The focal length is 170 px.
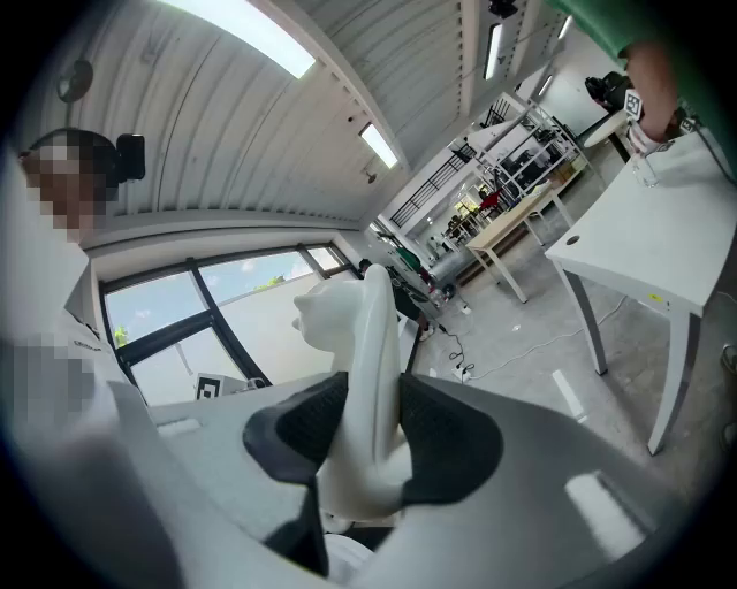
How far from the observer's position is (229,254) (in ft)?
5.444

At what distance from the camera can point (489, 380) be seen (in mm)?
1061

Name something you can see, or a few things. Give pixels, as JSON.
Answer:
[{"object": "white cat figurine", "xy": [359, 379]}]

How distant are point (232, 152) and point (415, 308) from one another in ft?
9.476

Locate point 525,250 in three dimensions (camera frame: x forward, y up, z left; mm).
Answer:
(2164, 626, -2371)

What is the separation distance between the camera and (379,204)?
12.833 ft

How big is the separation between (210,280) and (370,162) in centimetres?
284.5

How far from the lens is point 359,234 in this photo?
4191 mm

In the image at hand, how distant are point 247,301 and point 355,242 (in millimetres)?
2483

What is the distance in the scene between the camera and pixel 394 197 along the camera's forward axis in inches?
150.99

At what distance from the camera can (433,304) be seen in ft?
9.760

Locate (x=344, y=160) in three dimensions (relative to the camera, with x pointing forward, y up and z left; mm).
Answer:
(2142, 1859, 397)

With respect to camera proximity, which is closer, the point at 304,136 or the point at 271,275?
the point at 304,136

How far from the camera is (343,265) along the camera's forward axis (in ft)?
10.500

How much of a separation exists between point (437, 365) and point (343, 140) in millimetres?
2955

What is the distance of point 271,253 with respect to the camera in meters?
2.142

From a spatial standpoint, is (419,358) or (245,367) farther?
(419,358)

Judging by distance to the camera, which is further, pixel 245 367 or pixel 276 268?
pixel 276 268
